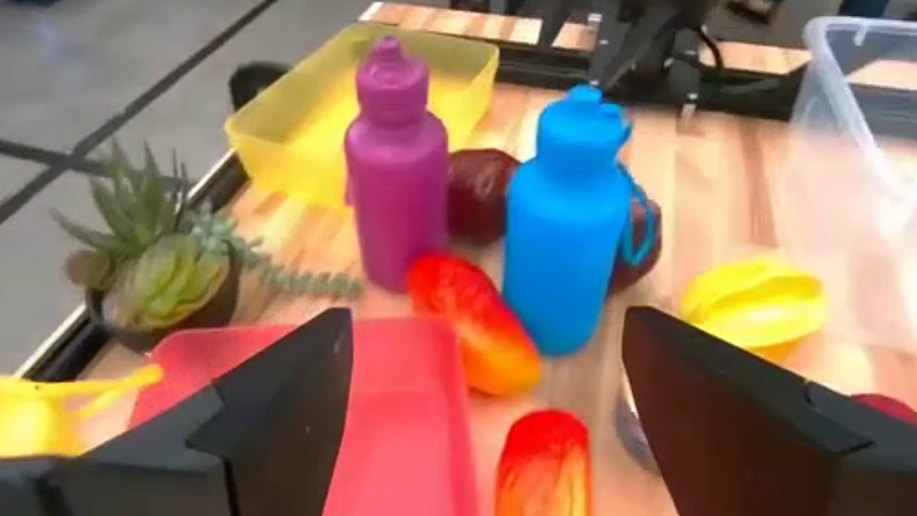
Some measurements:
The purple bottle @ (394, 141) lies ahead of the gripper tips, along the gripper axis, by 28.5 cm.
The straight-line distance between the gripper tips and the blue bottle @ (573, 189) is 24.4 cm.
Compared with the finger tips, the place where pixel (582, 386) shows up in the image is lower.
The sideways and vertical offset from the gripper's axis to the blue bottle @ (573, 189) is 6.3 cm right and 4.5 cm down.
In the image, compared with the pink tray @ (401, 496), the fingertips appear higher.
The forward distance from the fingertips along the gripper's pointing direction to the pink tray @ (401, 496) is 17.9 cm.
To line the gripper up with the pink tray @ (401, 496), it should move 3.7 cm left and 22.1 cm down.
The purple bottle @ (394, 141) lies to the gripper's left.
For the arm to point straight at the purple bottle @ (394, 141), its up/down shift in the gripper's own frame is 2.9 cm down.
